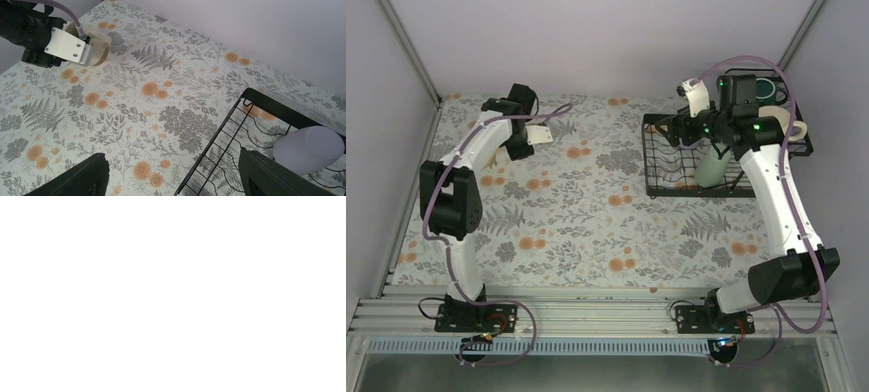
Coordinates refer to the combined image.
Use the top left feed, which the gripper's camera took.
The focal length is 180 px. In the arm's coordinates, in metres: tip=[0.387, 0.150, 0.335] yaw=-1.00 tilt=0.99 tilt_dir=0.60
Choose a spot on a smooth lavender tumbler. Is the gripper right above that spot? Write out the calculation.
Smooth lavender tumbler: at (308, 149)
Where the gripper would land: (186, 194)
Gap right in the picture ~ 0.195 m
Gap up in the picture ~ 0.056 m
Picture right, in the arm's axes = (cos(yaw), sin(yaw)) = (cos(-1.00), sin(-1.00)) = (0.540, -0.841)
Picture up, in the arm's axes = (-sin(yaw), cos(yaw)) = (0.841, 0.540)
Move = gap right * picture right + gap up * picture up = 0.195 * (0.540, -0.841) + 0.056 * (0.841, 0.540) = (0.152, -0.134) m
Target = tip + move = (0.387, 0.150) + (0.152, -0.134) = (0.539, 0.016) m
Distance to move = sqrt(0.152**2 + (-0.134)**2) = 0.203 m
Lined up (within 0.02 m)? 0.203 >= 0.02, so no
